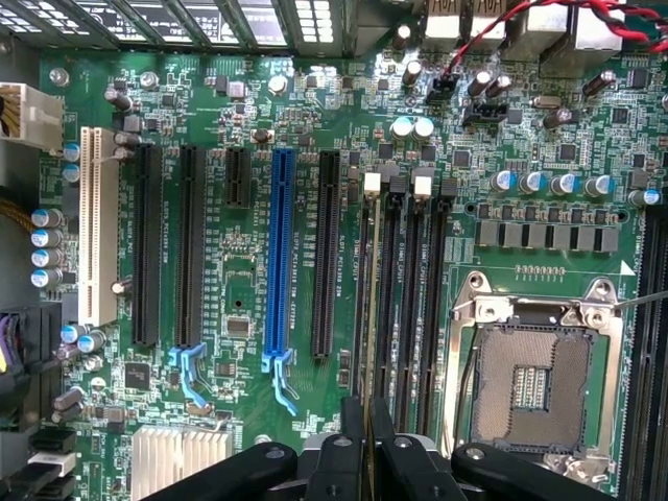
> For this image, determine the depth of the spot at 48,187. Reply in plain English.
Somewhere near 19.0 cm.
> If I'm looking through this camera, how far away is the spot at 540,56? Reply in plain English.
The camera is 17.4 cm from the spot at 540,56.
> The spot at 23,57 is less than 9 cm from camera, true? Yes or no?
No
